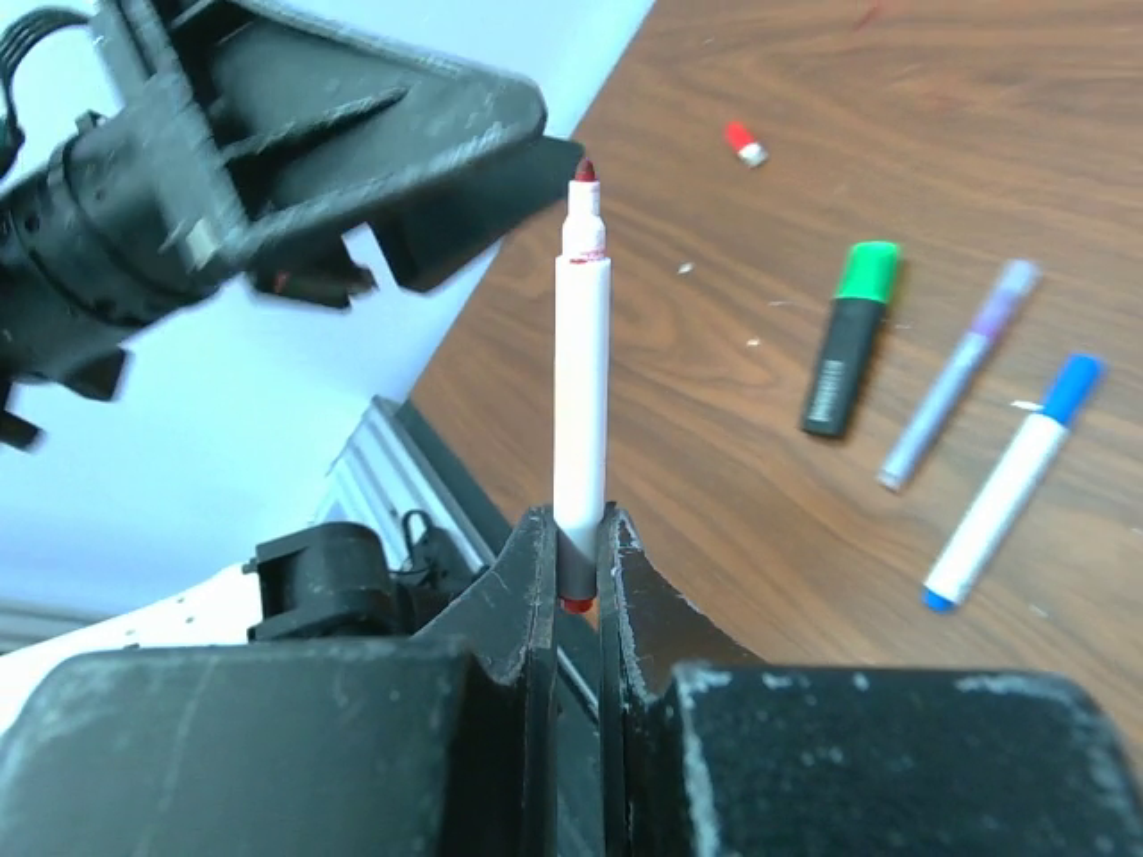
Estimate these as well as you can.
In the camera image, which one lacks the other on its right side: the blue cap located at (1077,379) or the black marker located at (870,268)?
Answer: the blue cap
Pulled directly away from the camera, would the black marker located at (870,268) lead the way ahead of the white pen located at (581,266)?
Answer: yes
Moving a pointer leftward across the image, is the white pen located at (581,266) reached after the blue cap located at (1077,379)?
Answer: yes
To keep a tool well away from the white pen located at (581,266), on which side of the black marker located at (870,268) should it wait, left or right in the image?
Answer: right
